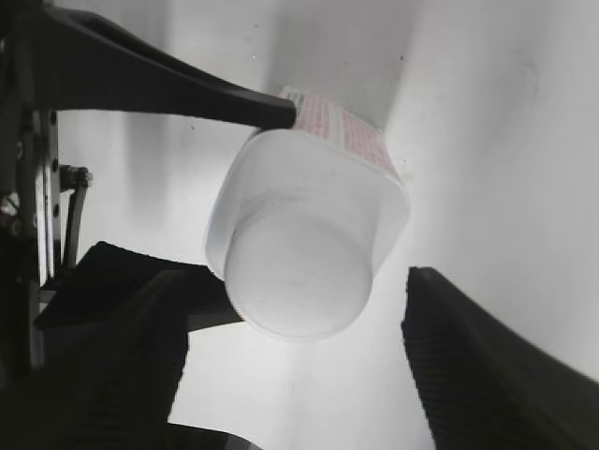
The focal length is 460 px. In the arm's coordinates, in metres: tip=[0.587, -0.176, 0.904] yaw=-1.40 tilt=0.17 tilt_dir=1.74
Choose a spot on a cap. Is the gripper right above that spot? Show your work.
Cap: pixel (299, 267)
Where the gripper would land: (297, 304)
Gap right in the picture ~ 0.001 m
Gap up in the picture ~ 0.011 m
Picture right, in the arm's axes = (cos(yaw), sin(yaw)) = (cos(-1.40), sin(-1.40)) = (0.170, -0.985)
Picture up, in the arm's axes = (-sin(yaw), cos(yaw)) = (0.985, 0.170)
Move = gap right * picture right + gap up * picture up = 0.001 * (0.170, -0.985) + 0.011 * (0.985, 0.170) = (0.011, 0.001) m
New position = tip + move = (0.587, -0.176) + (0.011, 0.001) = (0.598, -0.175) m
Length of the move = sqrt(0.011**2 + 0.001**2) = 0.011 m
Lined up (within 0.02 m)? 0.011 < 0.02, so yes
